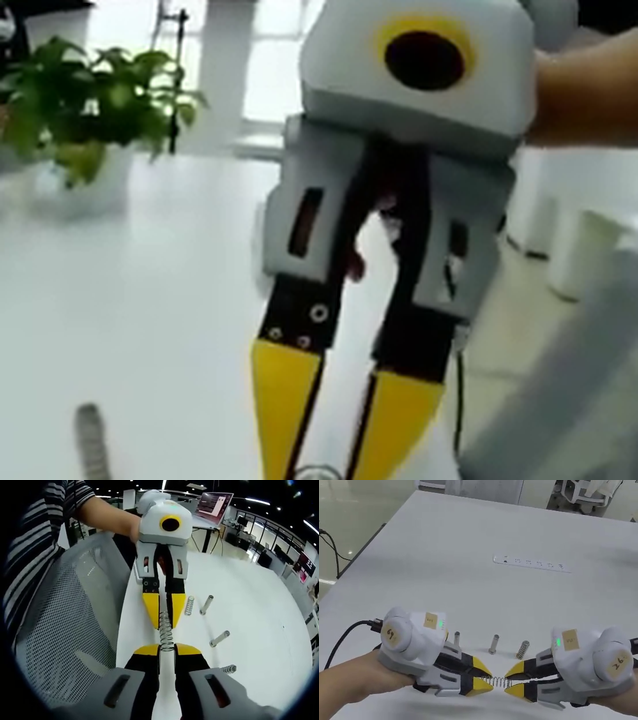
Between the surface at column 537, row 204 and the surface at column 275, row 414, the distance is 482.3 centimetres.
Of the surface at column 25, row 259 and the surface at column 275, row 414, the more distant from the viewpoint is the surface at column 25, row 259.
The distance between the camera and the surface at column 277, row 86 comes out to 454.0 centimetres.
Between the surface at column 622, row 305 and the surface at column 537, row 204, the object deeper in the scene is the surface at column 537, row 204.
